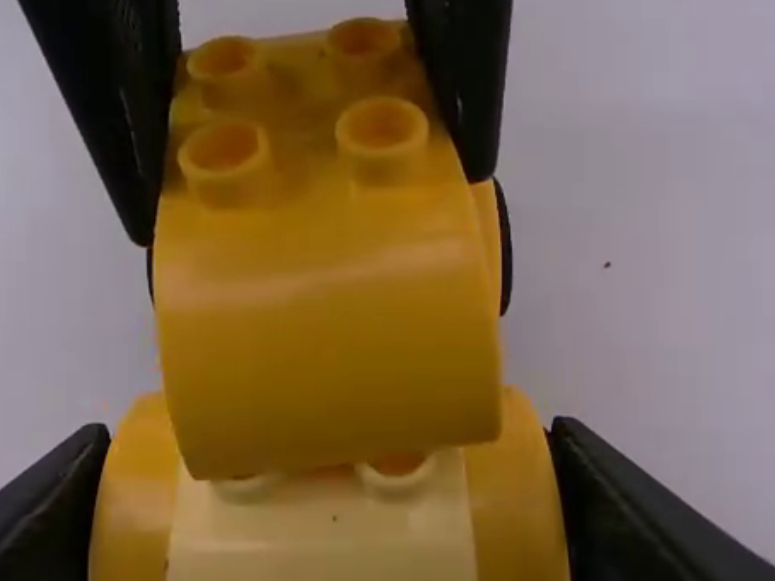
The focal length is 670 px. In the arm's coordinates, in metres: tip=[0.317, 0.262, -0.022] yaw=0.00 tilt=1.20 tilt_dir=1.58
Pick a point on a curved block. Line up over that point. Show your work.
Curved block: at (326, 344)
Where the gripper would land: (333, 460)
Error right in the image ≈ 0.001 m
Error up in the image ≈ -0.004 m
Image right, in the arm's axes = (cos(yaw), sin(yaw)) = (cos(0.00), sin(0.00)) = (1.000, 0.000)
Image up, in the arm's axes = (-sin(yaw), cos(yaw)) = (0.000, 1.000)
Move = error right * image right + error up * image up = 0.001 * (1.000, 0.000) + (-0.004) * (0.000, 1.000) = (0.001, -0.004) m
New position = tip + move = (0.317, 0.262) + (0.001, -0.004) = (0.318, 0.258) m
Distance to move = sqrt(0.001^2 + (-0.004)^2) = 0.004 m
Lined up before the move (within 0.02 m)? 0.004 < 0.02, so yes
